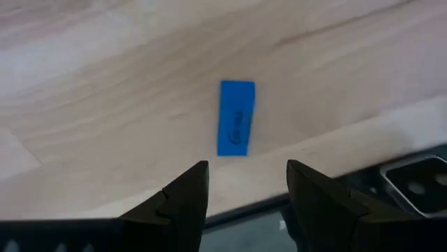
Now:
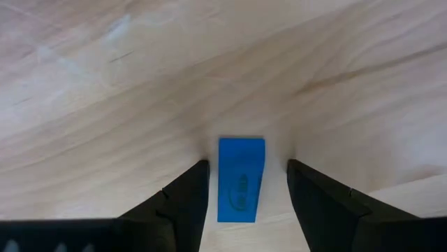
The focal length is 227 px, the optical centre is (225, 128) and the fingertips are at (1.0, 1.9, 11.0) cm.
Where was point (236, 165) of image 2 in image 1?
[234, 103]
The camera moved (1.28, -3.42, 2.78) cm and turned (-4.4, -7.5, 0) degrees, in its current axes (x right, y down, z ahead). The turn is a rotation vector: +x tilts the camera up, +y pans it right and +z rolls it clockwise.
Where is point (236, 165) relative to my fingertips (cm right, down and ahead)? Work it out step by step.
Match in image 1: (234, 103)
Lens distortion: small
With the camera's turn undone = (234, 103) rotated by (4.4, 7.5, 0) degrees = (264, 85)
Parallax in y = 85 - 165 = -80 px
Pixels from centre = 85 - 128 = -43 px
Depth = (focal length * move down - pixels from centre * move ahead) / parallax = (227 * (-3.42) - (-43) * 2.78) / (-80) = (-776.34 - (-119.54)) / (-80) = -656.8 / (-80) = 8.2 cm
Right of the camera = (x - centre x) * depth / focal length = (236 - 225) * 8.2 / 227 = 0.4 cm
Down from the camera = (y - centre y) * depth / focal length = (165 - 128) * 8.2 / 227 = 1.3 cm
Offset = (right, down, depth) - fingertips = (0.4, 1.3, 8.2) - (1.0, 1.9, 11.0) = (-0.6, -0.6, -2.8) cm
Between the fingers? maybe
